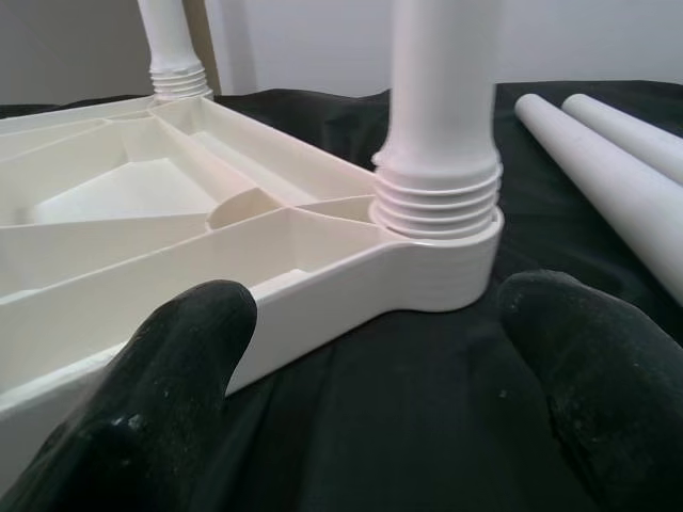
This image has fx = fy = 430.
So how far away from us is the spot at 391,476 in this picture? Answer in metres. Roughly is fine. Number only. 0.12
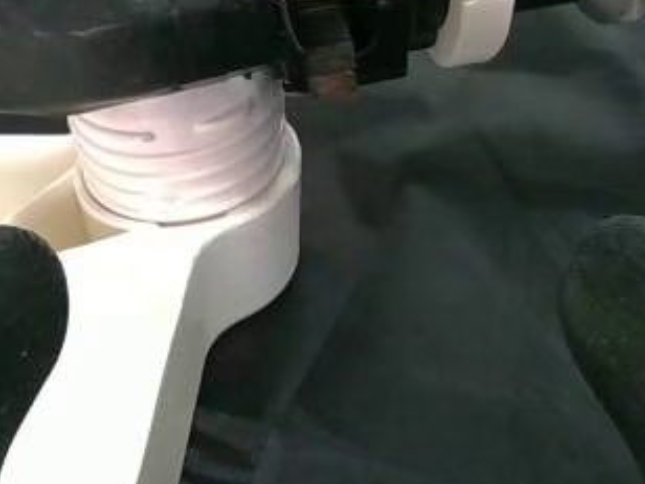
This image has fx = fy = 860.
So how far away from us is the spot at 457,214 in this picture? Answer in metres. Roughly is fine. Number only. 0.24
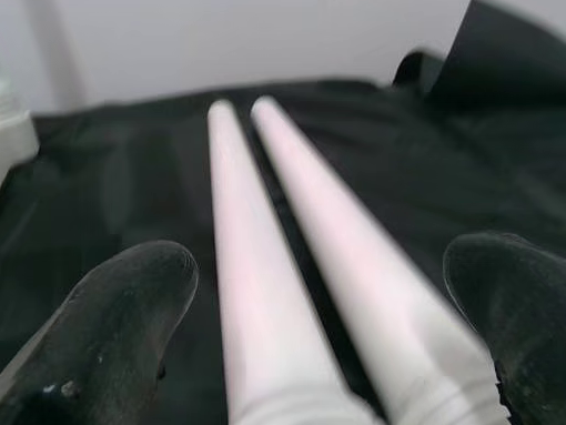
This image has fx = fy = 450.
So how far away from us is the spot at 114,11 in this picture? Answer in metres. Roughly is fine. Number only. 0.47
